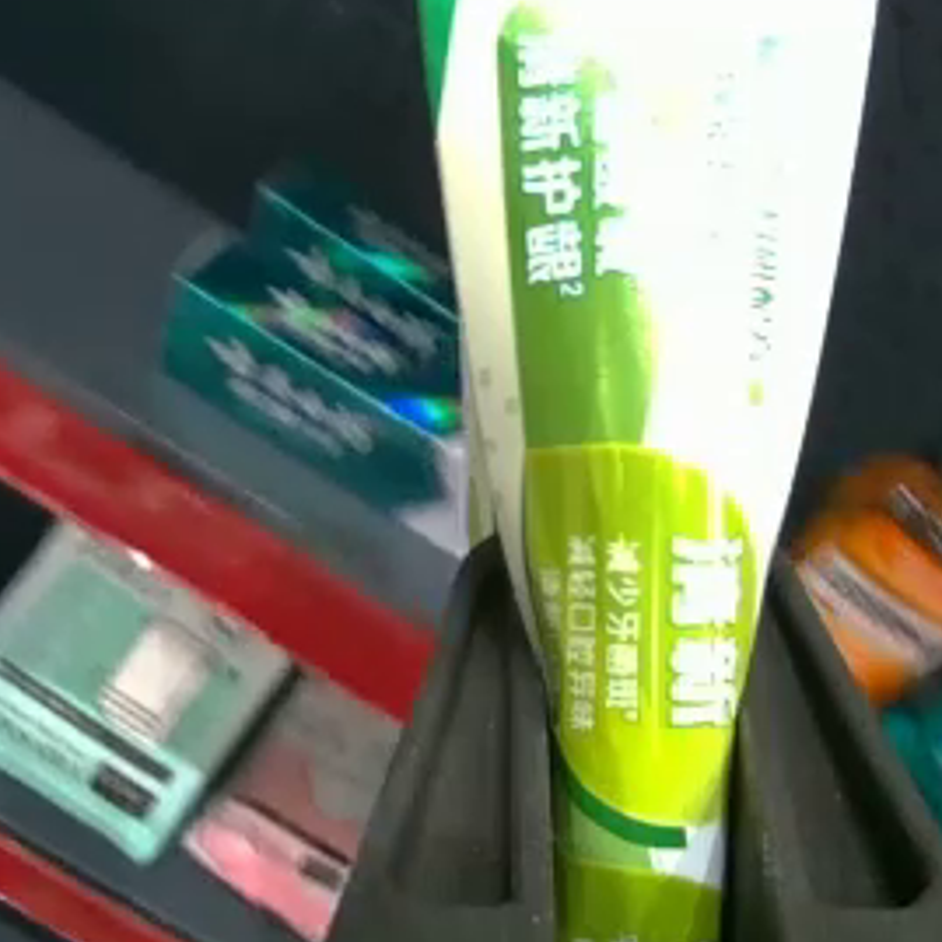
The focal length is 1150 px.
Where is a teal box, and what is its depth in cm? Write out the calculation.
Position in the image: (281, 351)
Edge pixels: (286, 445), (356, 311)
Size in pixels = √((356 − 286)² + (445 − 311)²) = 151 px
Real size ≈ 6.0 cm
Depth = focal length × real size ÷ size in pixels = 1150 × 6.0 ÷ 151 = 45.7 cm
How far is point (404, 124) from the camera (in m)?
0.632
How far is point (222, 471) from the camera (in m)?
0.447
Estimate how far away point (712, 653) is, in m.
0.079
